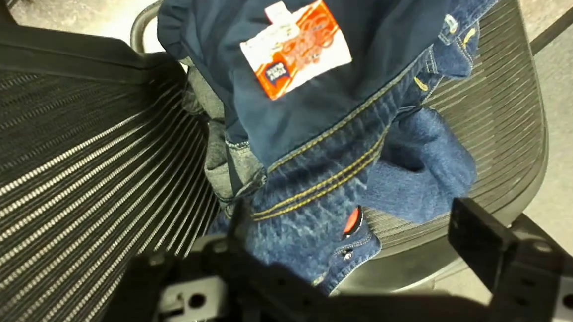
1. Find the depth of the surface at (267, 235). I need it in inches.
8.2 inches.
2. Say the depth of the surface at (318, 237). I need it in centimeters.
18.5 centimeters.
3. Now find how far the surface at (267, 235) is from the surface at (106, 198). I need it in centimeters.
11.9 centimeters.
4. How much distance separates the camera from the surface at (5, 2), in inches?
9.4 inches.
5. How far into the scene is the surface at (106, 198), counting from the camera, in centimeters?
24.7 centimeters.
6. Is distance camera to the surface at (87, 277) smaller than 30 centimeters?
Yes.
